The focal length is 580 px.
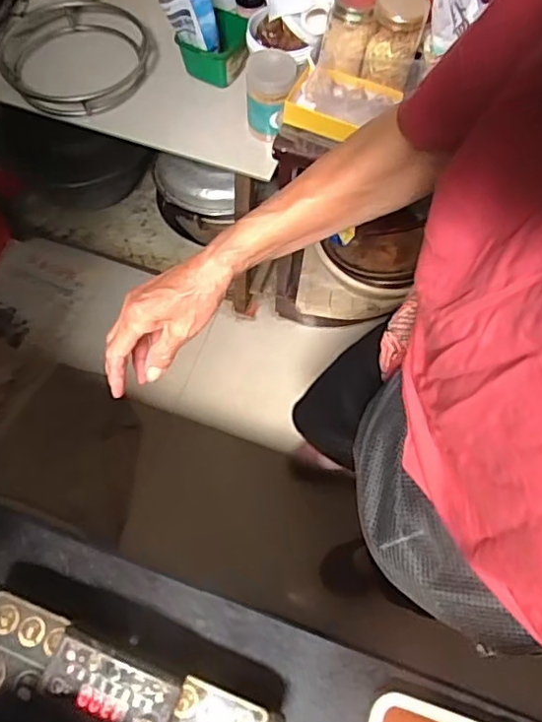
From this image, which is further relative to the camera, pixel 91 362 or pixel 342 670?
pixel 91 362

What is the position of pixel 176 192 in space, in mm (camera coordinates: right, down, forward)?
(-200, -368, 1210)

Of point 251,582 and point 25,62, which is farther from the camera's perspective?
point 251,582

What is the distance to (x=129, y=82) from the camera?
98.4cm

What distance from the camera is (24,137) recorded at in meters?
1.217

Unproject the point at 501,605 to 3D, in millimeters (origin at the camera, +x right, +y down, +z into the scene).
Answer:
(170, 176, 442)

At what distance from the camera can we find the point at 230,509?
58.24 inches

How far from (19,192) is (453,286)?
1433mm

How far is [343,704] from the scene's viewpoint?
0.562 meters

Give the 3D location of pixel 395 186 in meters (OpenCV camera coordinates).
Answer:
(0.103, -0.145, 0.456)

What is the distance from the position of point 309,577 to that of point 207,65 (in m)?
1.172

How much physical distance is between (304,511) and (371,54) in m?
1.088

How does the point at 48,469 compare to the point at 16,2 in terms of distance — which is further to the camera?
the point at 48,469

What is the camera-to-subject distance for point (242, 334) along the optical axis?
146.9 centimetres

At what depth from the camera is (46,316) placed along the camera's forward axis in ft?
4.878

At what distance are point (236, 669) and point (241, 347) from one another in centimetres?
95.2

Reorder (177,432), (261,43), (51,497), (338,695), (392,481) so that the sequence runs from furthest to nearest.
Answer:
(177,432) > (51,497) > (261,43) > (338,695) > (392,481)

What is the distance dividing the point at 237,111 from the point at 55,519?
94.5 cm

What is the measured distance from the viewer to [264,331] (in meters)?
1.478

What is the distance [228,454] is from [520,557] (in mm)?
1191

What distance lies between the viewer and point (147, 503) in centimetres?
142.0

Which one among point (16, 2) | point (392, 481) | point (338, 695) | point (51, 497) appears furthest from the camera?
point (51, 497)

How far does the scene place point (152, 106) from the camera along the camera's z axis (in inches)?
39.17
